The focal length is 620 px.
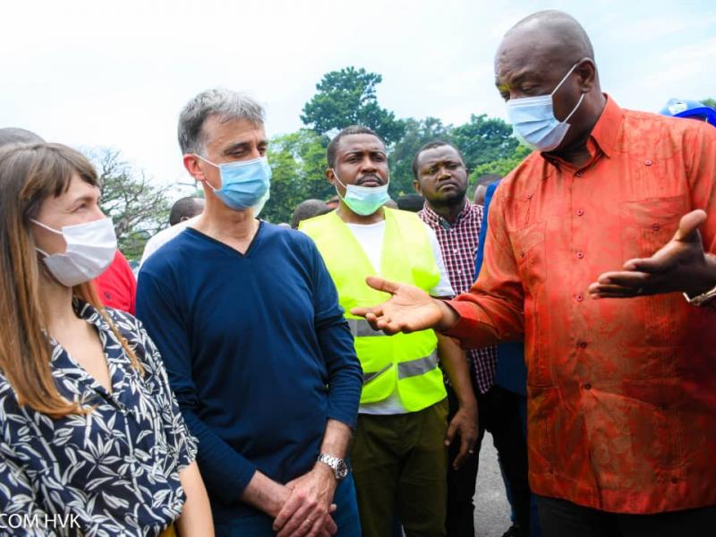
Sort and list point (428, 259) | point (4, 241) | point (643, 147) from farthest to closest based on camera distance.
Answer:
point (428, 259), point (643, 147), point (4, 241)

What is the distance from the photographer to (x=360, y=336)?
305 centimetres

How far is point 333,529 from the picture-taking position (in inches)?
90.3

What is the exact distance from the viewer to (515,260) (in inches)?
92.9

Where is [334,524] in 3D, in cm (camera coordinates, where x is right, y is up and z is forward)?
(-9, -95, 230)

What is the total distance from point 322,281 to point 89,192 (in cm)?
100

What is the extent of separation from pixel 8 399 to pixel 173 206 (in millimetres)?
4309

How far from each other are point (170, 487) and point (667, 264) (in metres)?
1.53

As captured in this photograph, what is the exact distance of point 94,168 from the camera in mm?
1965

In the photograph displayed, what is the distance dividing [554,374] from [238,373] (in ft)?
3.65

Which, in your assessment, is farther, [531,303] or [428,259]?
[428,259]

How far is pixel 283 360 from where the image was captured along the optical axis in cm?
226

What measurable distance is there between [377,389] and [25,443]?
1.71m

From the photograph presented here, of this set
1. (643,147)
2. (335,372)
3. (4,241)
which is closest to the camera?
(4,241)

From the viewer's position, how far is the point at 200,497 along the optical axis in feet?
6.44

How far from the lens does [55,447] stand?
1589 millimetres

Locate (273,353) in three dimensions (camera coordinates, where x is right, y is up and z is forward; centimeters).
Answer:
(-31, -31, 224)

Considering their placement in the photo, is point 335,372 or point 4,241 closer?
point 4,241

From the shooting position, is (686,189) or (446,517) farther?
(446,517)

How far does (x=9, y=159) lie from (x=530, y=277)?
1717mm

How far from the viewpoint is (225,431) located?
7.18 feet

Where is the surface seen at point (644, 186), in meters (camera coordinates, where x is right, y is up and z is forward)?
(0.93, 0.27, 2.01)

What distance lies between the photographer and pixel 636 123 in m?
2.14
